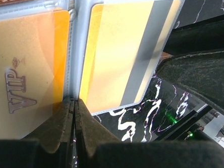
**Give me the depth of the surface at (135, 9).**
Approximately 0.112 m.

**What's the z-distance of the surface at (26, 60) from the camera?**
Approximately 0.093 m.

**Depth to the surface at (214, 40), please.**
Approximately 0.147 m.

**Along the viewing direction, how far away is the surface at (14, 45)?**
Approximately 0.085 m.

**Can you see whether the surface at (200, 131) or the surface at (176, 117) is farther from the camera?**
The surface at (200, 131).

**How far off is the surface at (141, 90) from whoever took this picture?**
Approximately 0.169 m.

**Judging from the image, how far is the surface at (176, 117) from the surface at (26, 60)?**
Approximately 0.291 m.

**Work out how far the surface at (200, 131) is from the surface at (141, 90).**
Approximately 0.297 m.

